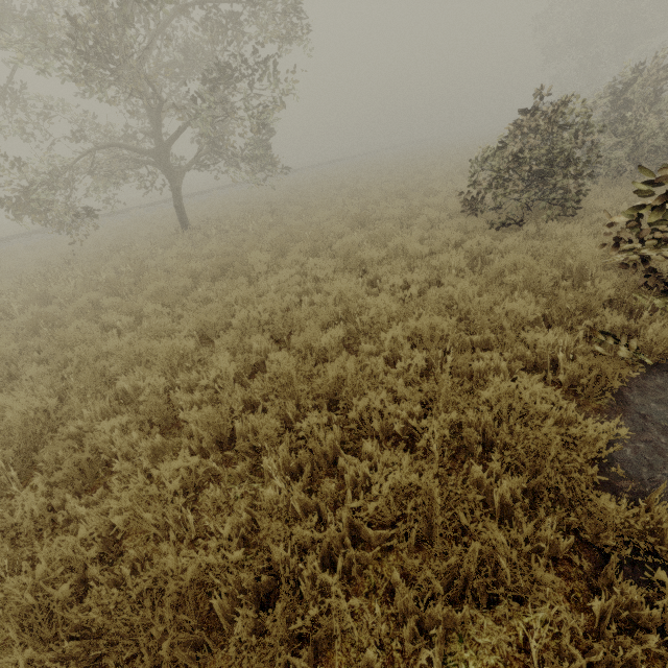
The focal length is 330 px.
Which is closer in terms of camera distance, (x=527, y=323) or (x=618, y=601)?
(x=618, y=601)

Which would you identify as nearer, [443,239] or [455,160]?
[443,239]

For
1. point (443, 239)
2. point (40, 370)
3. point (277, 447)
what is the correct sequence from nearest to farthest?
point (277, 447) < point (40, 370) < point (443, 239)

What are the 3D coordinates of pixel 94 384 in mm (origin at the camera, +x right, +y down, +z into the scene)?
(-3748, 792, 5227)

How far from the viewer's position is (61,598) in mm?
2404

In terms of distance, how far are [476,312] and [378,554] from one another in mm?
3921

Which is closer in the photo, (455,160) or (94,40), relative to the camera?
(94,40)

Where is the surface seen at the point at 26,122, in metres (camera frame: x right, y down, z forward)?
(-12.20, -8.39, 13.26)

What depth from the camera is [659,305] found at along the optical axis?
4484 mm

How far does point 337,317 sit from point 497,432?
3423 mm

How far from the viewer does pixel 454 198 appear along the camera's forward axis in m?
12.0

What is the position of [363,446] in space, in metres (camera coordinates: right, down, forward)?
(0.30, 1.15, 3.42)

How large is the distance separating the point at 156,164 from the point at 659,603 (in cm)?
1786

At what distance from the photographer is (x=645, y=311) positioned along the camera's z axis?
180 inches

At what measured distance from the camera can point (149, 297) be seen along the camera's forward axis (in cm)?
818

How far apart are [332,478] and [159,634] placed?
1775mm

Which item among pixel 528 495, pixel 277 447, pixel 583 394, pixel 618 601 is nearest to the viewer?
pixel 618 601

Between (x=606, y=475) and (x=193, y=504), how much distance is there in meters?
3.96

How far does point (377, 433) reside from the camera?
3.82 meters

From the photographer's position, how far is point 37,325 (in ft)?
24.9

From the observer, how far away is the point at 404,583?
2363 millimetres

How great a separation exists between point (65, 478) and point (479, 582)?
4.15m

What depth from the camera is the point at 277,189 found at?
1005 inches
